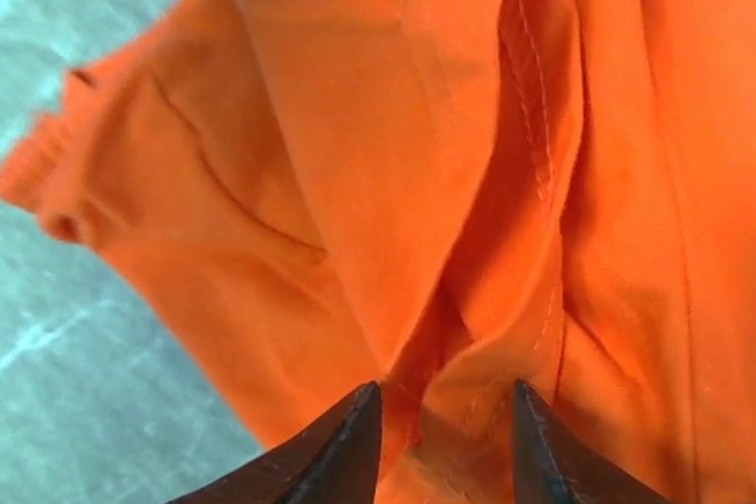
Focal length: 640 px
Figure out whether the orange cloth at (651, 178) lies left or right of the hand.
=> right
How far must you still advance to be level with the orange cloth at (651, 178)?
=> 0.028 m
